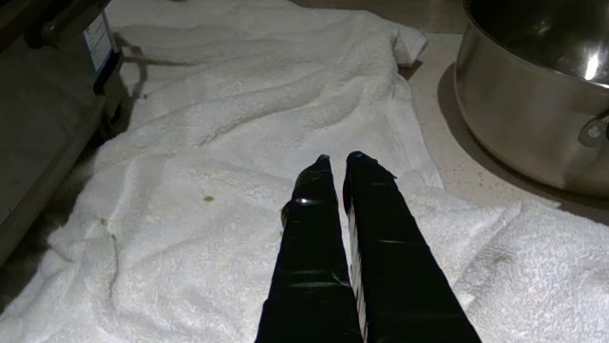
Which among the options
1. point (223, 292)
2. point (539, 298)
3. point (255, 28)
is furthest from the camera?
point (255, 28)

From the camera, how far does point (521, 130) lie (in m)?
0.421

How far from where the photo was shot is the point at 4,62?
33.2 cm

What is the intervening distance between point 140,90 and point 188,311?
271 mm

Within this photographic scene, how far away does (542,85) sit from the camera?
38.8 cm

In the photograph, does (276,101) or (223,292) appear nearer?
(223,292)

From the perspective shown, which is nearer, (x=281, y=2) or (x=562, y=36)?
(x=562, y=36)

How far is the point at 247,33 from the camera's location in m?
0.610

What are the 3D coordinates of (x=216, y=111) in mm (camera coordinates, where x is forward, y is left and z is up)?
(505, 80, 54)

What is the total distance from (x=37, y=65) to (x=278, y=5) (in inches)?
13.26

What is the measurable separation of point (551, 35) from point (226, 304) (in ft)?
1.350

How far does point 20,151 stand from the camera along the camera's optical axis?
35.3cm

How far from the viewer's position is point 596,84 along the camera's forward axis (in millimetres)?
368

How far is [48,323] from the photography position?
0.347m

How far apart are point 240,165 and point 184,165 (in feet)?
0.150

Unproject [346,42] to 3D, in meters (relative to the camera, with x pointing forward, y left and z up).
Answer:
(0.588, -0.045, 0.136)

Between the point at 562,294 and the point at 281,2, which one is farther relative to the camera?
the point at 281,2

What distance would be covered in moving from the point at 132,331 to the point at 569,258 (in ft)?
0.860

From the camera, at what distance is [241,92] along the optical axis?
532 millimetres

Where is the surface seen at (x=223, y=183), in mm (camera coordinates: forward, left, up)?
(443, 65, -10)

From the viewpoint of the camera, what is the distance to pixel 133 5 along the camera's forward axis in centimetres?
66.1

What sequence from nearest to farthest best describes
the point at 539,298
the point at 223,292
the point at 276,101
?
the point at 539,298
the point at 223,292
the point at 276,101

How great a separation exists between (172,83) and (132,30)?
0.388ft
